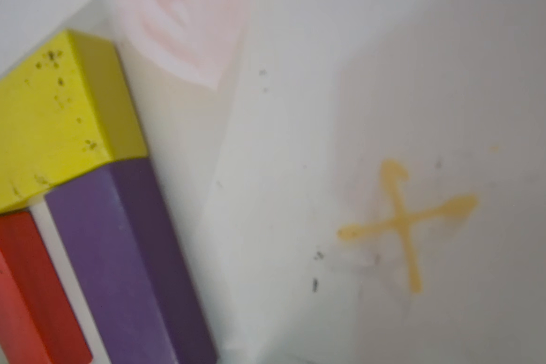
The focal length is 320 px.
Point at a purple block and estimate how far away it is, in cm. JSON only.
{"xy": [107, 208], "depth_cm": 8.0}
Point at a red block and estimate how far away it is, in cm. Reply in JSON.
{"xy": [1, 249], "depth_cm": 10.7}
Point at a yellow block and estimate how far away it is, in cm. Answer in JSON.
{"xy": [50, 125], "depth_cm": 8.0}
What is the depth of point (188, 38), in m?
0.074
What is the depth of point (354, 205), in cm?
6.9
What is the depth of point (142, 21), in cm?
7.7
